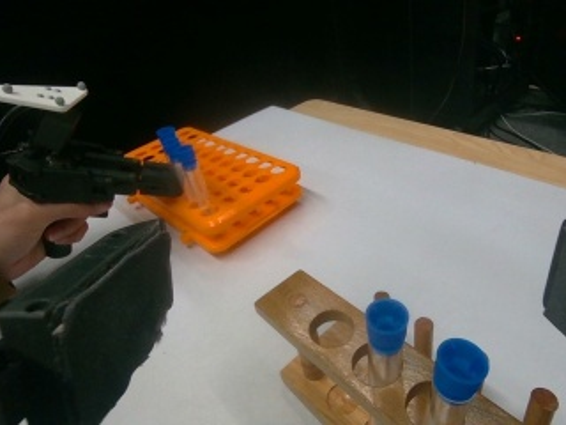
<question>Which is it in the photo: is the orange rack at <253, 190> to the left or to the right of the blue-capped tube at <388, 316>?</question>
<answer>left</answer>
<question>Reply with right or left: which side of the blue cap at <462, 365> is the wooden tube rack at <319, 323> on in the image?</question>
<answer>left</answer>
<question>To be placed on the wooden tube rack at <319, 323>, does the orange rack at <253, 190> have to go down or up in the frame?</question>
<answer>down</answer>
<question>Relative to where the orange rack at <253, 190> is in the frame, is the blue cap at <462, 365> up or down?</question>
<answer>down</answer>
<question>Look at the blue cap at <462, 365>. Is the wooden tube rack at <319, 323> closer to the camera than that, or farther?</question>
<answer>farther</answer>
